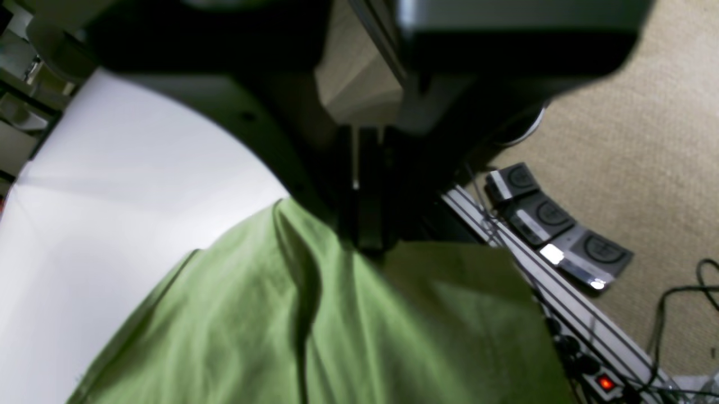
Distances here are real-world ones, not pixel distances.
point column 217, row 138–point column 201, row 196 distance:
5 cm
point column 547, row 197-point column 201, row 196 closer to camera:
Point column 201, row 196
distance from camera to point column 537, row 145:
86 cm
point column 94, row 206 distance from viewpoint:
34 cm
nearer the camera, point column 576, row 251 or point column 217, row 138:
Point column 217, row 138
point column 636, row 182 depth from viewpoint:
71 cm
